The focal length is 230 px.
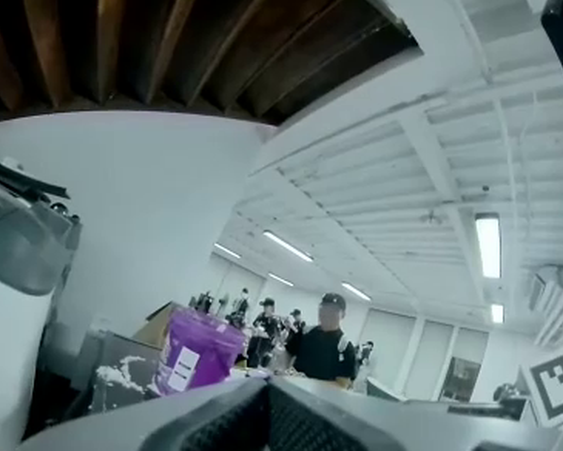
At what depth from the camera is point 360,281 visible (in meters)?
4.90

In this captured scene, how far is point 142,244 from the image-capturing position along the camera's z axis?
4.541 ft

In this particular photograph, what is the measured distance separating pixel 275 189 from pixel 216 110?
63.28 inches

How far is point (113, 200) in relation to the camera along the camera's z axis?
125.8cm

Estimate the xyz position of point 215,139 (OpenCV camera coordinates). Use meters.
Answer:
(-0.486, -0.654, 1.693)

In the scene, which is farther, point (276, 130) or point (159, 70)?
point (276, 130)

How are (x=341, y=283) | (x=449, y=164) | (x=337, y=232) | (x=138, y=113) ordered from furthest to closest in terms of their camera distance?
(x=341, y=283)
(x=337, y=232)
(x=449, y=164)
(x=138, y=113)

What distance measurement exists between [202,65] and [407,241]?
10.055 ft

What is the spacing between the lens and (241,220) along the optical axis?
4.17m

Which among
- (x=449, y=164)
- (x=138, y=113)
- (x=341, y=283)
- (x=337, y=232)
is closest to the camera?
(x=138, y=113)

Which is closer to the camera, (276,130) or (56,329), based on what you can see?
(56,329)

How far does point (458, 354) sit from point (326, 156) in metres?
5.05

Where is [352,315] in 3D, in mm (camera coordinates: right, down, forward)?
(1755, 2147, 5267)

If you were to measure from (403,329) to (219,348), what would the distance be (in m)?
5.56

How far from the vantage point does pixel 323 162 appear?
240.9 cm

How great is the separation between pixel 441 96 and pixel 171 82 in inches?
60.98

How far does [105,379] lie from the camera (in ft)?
0.92

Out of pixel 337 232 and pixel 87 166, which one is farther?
pixel 337 232

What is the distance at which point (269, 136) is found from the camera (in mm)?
2015

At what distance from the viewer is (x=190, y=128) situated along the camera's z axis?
156.1cm

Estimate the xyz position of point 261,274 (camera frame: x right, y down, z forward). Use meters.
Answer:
(-0.462, 1.125, 5.298)

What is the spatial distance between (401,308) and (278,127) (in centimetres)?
459.6

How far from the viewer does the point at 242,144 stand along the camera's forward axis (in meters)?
1.85
